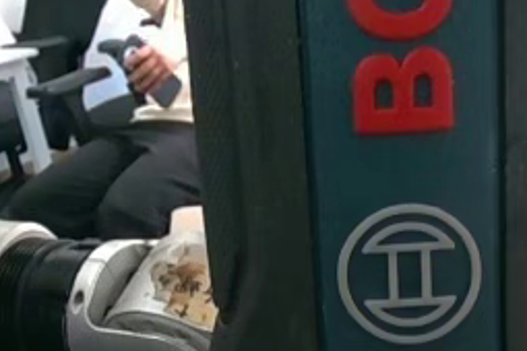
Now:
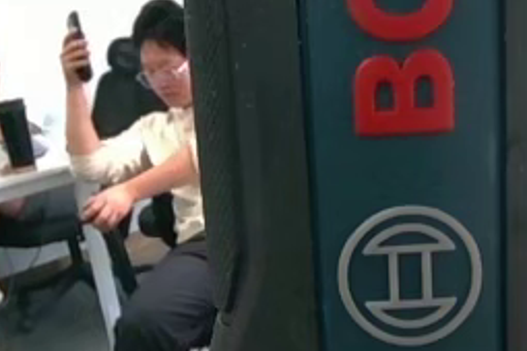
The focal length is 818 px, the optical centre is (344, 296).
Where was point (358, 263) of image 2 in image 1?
moved
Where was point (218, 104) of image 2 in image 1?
on the gripper
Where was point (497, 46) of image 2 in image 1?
on the gripper
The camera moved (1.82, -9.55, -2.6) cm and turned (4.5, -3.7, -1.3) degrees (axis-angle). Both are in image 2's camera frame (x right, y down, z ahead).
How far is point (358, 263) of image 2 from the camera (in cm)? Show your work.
Match in image 1: it moved, so can't triangulate
Depth ~ 6.7 cm
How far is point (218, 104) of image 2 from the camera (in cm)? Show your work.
Match in image 1: it moves with the camera, so can't triangulate
Depth ~ 6.7 cm
